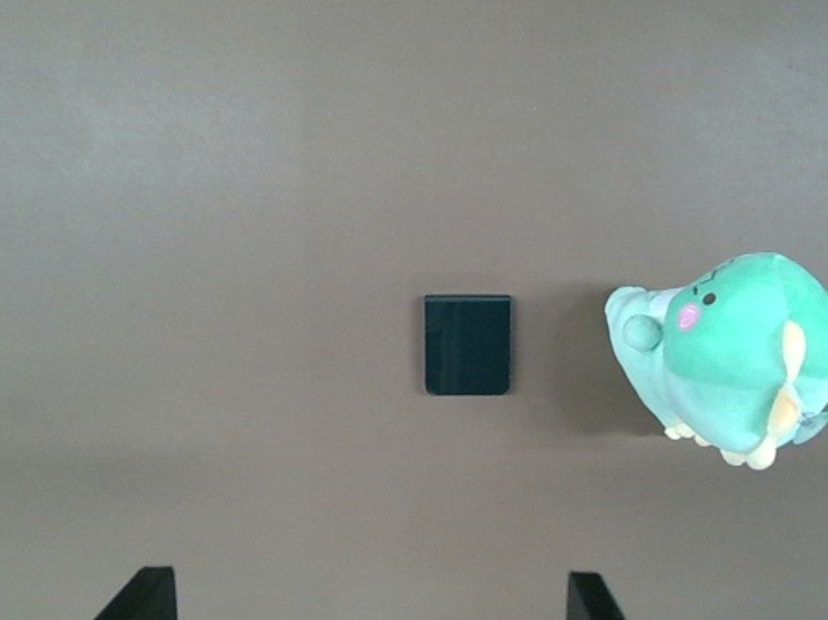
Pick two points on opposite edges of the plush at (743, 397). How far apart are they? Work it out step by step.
Physical size ≈ 12.5 cm
Edge pixels: (710, 271), (762, 467)
Size in the image = √((762 − 710)² + (467 − 271)²) = 203 px
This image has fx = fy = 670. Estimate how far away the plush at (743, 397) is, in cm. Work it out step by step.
Distance from the camera = focal length × physical size ÷ size in the image = 670 × 12.5 ÷ 203 = 41.3 cm
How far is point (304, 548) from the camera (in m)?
0.605
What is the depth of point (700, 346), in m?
0.405
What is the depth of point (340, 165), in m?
0.543
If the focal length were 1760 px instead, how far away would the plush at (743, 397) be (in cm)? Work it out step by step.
Distance from the camera = focal length × physical size ÷ size in the image = 1760 × 12.5 ÷ 203 = 108.4 cm
